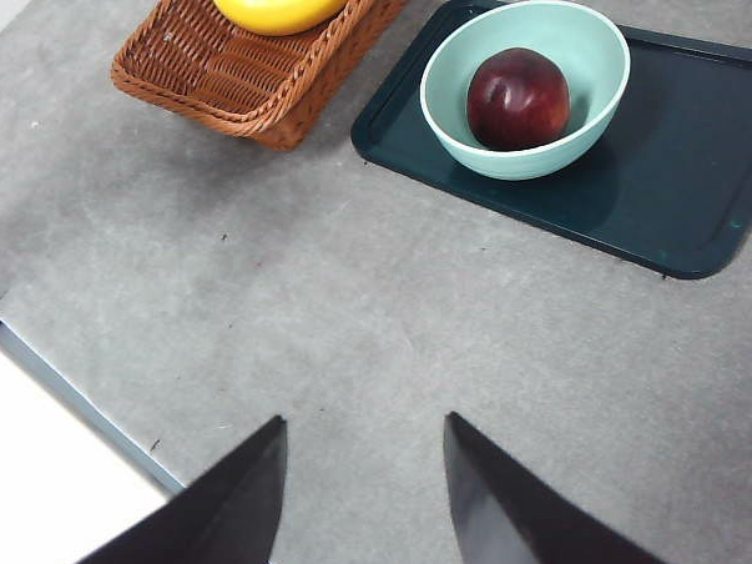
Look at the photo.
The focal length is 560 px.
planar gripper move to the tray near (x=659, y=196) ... right by 0.175 m and up by 0.007 m
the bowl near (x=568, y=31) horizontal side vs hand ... right
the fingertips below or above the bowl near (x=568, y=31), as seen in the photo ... below
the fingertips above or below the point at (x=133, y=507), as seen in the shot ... above
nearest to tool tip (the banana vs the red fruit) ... the red fruit
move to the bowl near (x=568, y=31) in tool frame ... right by 0.129 m, up by 0.100 m and forward by 0.287 m
